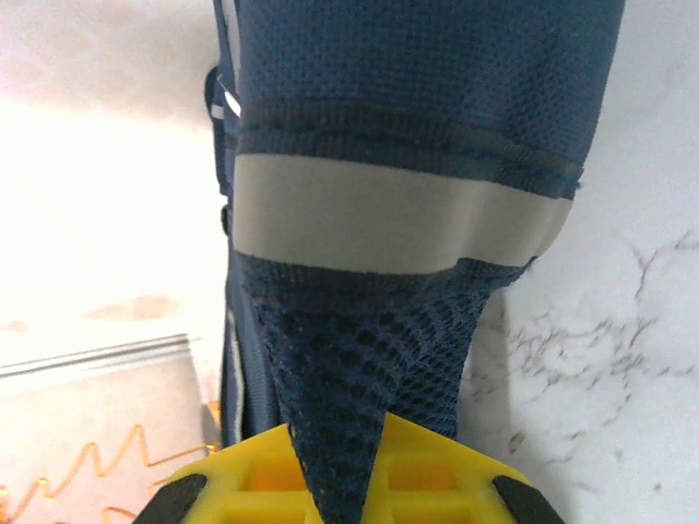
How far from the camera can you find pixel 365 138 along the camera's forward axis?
0.057 meters

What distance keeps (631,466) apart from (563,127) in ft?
0.490

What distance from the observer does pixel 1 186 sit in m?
0.428

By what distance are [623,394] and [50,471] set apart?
875 mm

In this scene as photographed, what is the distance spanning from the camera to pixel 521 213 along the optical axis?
76mm

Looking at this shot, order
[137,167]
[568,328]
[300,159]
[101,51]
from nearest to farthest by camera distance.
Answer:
1. [300,159]
2. [568,328]
3. [101,51]
4. [137,167]

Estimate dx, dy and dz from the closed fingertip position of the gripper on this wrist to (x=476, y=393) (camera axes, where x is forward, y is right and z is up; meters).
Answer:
(0.129, 0.065, -0.030)

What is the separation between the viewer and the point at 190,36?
1.231ft

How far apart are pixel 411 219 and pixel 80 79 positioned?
1.379 ft

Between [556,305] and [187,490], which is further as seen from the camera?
[556,305]

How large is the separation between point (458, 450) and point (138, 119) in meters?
0.458

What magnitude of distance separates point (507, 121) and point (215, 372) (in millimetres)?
706

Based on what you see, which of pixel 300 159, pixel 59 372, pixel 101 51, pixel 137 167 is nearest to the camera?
pixel 300 159

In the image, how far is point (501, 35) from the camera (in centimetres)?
6.1

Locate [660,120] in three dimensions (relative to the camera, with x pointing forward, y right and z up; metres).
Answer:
(0.141, 0.103, 0.048)

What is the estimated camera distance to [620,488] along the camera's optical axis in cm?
16.5

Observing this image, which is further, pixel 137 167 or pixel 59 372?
pixel 59 372

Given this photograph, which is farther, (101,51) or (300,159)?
(101,51)

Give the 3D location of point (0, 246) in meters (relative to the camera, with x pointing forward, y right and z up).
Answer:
(0.495, -0.406, 0.023)

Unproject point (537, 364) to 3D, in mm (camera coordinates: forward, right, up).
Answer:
(190, 84, -44)

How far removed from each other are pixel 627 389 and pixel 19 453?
0.901 metres

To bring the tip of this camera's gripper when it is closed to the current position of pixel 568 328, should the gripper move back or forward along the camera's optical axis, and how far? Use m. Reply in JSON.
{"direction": "forward", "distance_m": 0.083}

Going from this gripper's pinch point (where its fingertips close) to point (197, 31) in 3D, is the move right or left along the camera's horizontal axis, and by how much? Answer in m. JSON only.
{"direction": "left", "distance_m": 0.134}

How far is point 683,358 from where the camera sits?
0.469 ft

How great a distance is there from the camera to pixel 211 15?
36.7 centimetres

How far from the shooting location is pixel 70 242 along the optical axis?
53.6 centimetres

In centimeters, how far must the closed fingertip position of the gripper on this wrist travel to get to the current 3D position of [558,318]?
12.3
